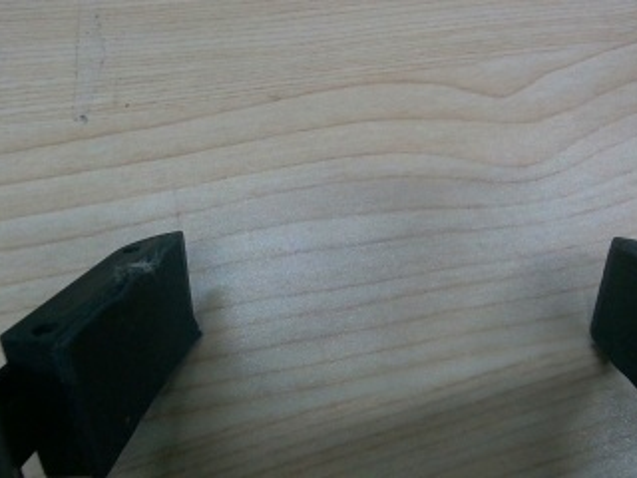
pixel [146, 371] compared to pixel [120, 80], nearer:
pixel [146, 371]
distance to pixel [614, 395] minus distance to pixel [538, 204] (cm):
-2.0
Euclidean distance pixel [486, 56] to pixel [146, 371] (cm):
12.6
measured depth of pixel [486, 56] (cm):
13.0
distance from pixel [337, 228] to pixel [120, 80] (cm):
8.2
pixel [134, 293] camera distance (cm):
7.2
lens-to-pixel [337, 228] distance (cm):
11.2
